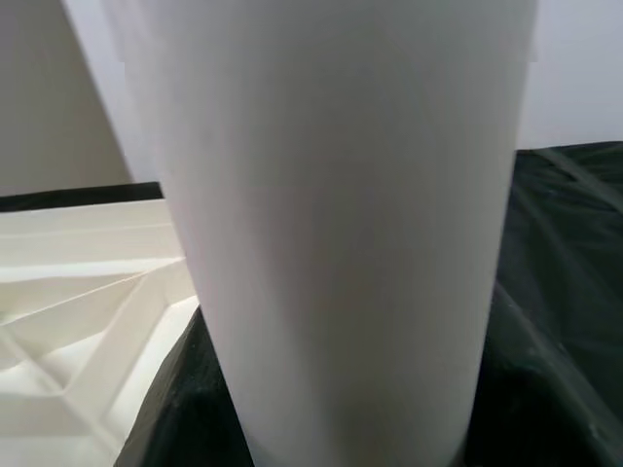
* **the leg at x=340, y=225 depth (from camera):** 47 millimetres
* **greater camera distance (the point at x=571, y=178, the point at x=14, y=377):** the point at x=571, y=178
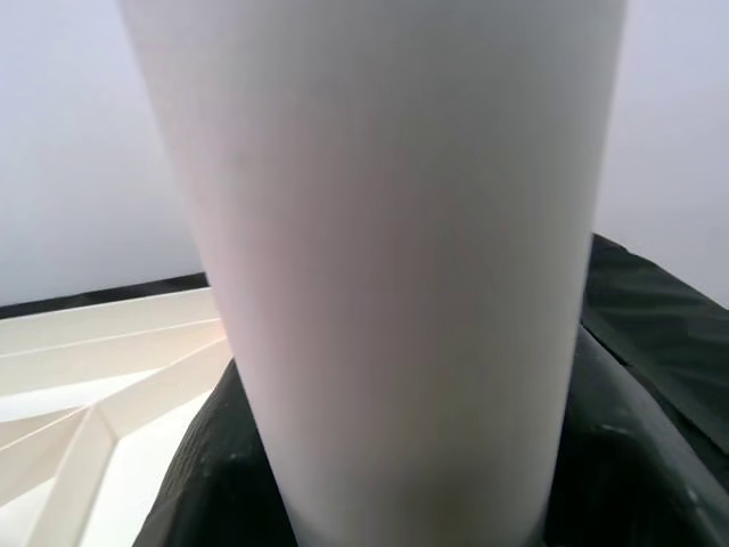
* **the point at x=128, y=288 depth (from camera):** 419 millimetres
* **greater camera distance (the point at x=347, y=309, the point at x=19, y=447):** the point at x=19, y=447
